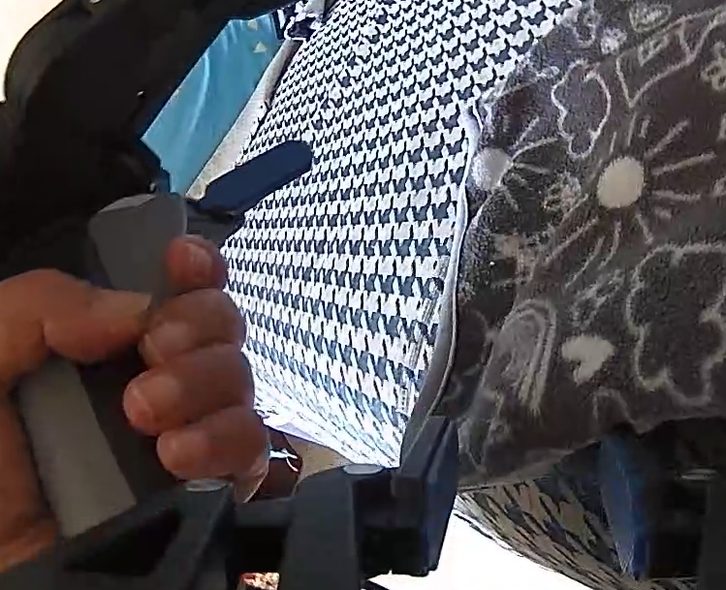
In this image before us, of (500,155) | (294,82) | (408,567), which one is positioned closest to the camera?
(408,567)

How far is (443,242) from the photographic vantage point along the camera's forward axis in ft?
1.181

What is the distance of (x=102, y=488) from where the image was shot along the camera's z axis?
0.165 metres

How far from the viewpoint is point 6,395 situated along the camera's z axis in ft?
0.561

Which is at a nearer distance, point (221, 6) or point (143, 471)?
point (143, 471)

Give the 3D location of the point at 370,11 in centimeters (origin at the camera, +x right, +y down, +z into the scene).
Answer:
(-0.1, -30.6, 74.6)

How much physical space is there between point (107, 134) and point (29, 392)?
0.080m

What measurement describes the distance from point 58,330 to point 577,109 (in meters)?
0.174

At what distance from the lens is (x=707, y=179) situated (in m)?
0.171

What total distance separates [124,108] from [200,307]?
0.222 ft

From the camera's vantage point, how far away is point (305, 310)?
50.8 centimetres

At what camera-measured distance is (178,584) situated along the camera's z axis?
0.070 m

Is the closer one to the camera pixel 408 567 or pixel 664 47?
pixel 408 567

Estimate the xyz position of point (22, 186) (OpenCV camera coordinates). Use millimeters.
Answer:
(-98, -29, 188)

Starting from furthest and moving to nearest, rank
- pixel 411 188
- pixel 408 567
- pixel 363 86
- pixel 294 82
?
pixel 294 82 → pixel 363 86 → pixel 411 188 → pixel 408 567

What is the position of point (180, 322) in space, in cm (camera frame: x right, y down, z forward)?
(-4.7, 0.7, 18.3)

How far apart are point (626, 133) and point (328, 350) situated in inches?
10.86

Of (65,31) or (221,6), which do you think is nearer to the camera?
(65,31)

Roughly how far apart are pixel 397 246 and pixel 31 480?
0.273 meters

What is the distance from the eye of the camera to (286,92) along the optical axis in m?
0.896

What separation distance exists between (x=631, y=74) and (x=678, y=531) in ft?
0.565

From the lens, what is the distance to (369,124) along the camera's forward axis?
1.877 ft

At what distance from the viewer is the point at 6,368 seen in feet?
0.553
